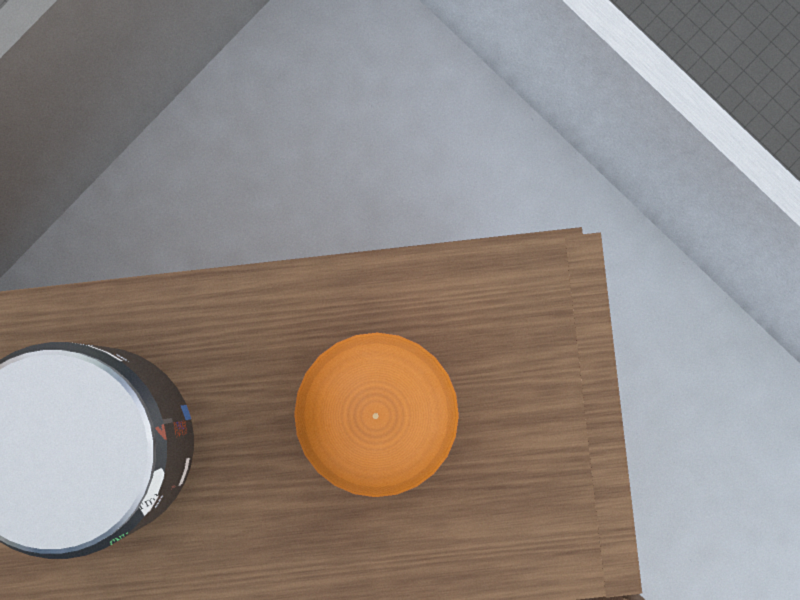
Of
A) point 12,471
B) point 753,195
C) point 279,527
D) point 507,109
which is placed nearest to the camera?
point 12,471

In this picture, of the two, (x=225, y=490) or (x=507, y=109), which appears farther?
(x=507, y=109)

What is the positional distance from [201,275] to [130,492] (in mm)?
173

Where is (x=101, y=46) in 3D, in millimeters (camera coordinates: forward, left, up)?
(1438, 199, 169)

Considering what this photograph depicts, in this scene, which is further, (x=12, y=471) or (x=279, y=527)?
(x=279, y=527)

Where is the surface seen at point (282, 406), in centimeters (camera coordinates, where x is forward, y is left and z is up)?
(101.8, 5.5, -5.0)

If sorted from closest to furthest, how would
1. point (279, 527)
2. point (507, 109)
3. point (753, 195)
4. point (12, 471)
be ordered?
1. point (12, 471)
2. point (279, 527)
3. point (753, 195)
4. point (507, 109)

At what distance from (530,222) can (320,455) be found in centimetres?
85.1

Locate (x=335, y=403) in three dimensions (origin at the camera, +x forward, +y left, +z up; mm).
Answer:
(953, 29, -46)

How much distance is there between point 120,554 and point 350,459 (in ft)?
0.443

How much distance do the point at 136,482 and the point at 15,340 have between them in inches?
6.82

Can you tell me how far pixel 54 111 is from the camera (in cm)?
147.4

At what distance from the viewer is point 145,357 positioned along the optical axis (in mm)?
1019

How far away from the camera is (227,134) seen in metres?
1.792

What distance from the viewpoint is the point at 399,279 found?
102.0 centimetres

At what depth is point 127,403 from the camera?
874 mm

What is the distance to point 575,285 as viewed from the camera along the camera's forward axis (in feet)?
3.346

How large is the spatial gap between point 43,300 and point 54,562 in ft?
0.405

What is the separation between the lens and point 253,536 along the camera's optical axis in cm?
101.6

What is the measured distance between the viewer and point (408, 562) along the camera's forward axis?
101.5 centimetres

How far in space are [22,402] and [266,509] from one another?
0.178 m

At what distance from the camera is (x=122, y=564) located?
1.015m
